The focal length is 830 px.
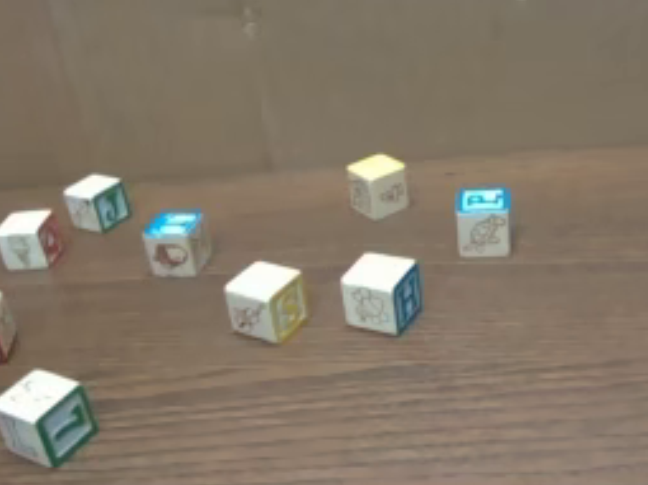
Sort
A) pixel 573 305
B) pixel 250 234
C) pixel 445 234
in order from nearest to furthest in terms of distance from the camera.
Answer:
pixel 573 305
pixel 445 234
pixel 250 234

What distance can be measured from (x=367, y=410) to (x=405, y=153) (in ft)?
0.962

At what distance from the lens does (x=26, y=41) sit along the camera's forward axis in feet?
2.094

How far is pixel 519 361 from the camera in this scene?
394 mm

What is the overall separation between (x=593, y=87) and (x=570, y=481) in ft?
1.122

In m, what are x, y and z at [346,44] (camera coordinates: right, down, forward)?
(0.017, -0.141, 0.596)

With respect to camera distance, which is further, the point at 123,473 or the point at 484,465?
the point at 123,473

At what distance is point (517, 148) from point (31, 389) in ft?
1.271

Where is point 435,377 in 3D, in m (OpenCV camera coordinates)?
(0.054, 0.065, 0.393)

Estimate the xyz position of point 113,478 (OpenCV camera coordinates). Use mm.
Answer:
(-93, 105, 363)

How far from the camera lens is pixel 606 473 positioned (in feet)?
1.061

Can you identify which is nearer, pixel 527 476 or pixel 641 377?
pixel 527 476

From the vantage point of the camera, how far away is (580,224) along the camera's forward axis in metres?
0.502

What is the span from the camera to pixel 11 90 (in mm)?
660

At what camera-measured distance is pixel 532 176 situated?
22.62 inches

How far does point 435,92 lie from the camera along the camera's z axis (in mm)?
602

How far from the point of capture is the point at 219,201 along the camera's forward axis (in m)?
0.612

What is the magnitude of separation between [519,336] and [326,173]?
0.256m

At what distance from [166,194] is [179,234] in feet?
0.470

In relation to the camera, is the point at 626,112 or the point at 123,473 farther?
the point at 626,112

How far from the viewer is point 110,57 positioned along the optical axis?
0.632 meters

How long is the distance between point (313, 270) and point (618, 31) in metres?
0.267

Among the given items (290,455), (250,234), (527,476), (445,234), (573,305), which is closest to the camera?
(527,476)
